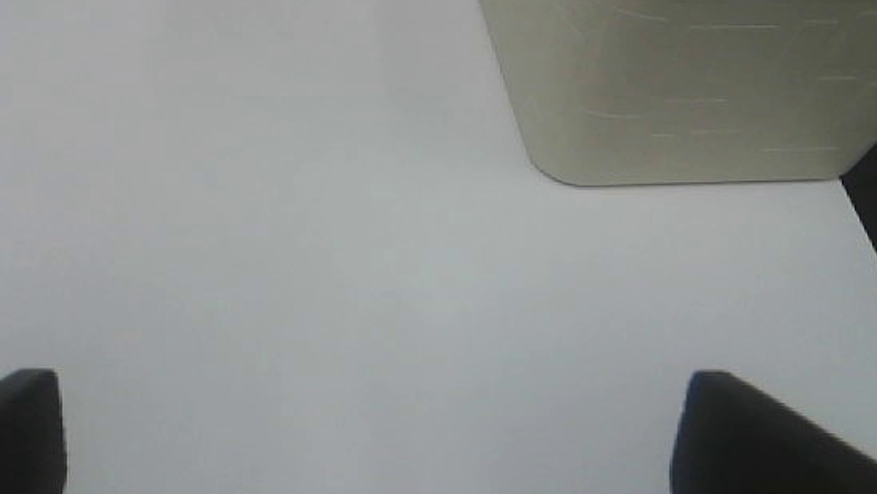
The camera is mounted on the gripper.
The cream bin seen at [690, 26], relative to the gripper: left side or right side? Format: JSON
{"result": "right"}
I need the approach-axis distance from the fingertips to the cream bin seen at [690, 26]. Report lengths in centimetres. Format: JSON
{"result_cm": 27.6}
